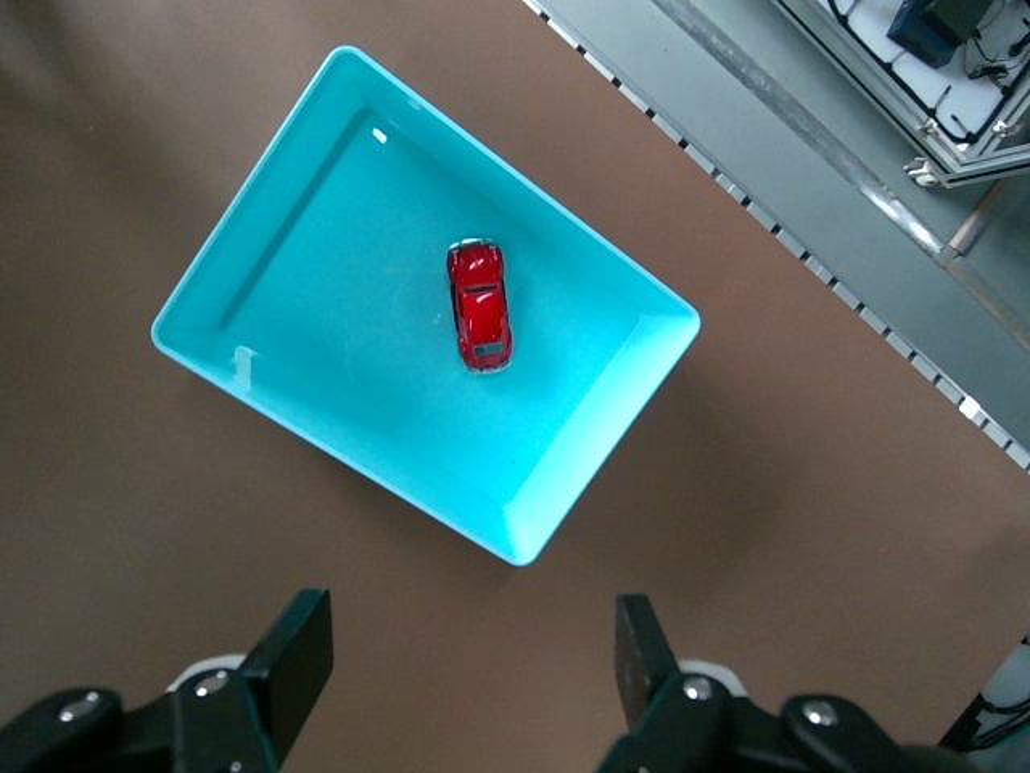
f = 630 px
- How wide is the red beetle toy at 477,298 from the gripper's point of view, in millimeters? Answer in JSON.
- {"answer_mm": 46}
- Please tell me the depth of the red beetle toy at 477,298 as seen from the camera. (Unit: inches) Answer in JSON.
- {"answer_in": 20.0}
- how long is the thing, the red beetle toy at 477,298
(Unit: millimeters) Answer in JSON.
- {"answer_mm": 112}
